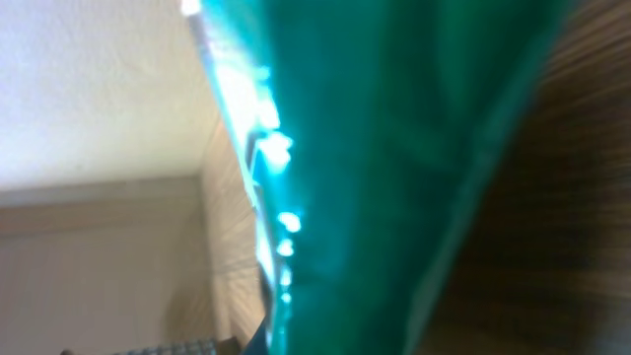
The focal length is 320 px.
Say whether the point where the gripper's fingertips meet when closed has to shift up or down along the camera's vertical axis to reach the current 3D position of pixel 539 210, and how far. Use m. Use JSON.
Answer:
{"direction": "up", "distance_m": 0.024}

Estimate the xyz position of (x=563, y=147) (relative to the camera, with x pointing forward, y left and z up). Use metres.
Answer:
(0.094, -0.075, 0.009)

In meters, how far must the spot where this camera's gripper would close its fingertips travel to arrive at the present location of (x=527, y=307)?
0.075

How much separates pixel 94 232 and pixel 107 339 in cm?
25.9

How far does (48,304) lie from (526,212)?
96.5 centimetres

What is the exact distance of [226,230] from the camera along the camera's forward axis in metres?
0.572

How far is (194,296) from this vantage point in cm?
83.3

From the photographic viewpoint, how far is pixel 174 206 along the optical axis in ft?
2.854

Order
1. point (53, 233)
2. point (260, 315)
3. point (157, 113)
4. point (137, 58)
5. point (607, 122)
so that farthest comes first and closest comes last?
point (53, 233) → point (157, 113) → point (260, 315) → point (137, 58) → point (607, 122)

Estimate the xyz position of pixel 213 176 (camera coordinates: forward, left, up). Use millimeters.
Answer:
(648, 201, 1)

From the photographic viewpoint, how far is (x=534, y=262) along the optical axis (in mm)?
104

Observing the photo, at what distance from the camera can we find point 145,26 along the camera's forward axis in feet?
0.948

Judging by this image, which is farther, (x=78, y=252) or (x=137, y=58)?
(x=78, y=252)

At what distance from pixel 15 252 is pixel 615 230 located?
3.311 ft

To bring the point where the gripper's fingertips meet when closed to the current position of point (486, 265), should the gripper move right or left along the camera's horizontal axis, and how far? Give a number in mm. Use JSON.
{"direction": "right", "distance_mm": 66}

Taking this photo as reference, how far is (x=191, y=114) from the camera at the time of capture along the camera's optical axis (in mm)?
506

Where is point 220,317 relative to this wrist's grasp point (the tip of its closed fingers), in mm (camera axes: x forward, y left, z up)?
(607, 203, -275)

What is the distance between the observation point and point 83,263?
0.769m

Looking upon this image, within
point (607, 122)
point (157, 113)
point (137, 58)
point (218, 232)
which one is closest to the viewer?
point (607, 122)

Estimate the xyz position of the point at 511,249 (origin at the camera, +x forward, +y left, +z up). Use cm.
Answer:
(11.1, -7.0, -2.6)

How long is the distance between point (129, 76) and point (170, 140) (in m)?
0.254

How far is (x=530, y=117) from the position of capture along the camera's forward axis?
10.0 cm

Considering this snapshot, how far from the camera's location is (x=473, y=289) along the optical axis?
12.6 centimetres

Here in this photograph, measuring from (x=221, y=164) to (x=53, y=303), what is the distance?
56.4cm

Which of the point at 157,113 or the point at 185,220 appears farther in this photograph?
the point at 185,220

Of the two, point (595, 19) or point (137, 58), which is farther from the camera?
point (137, 58)
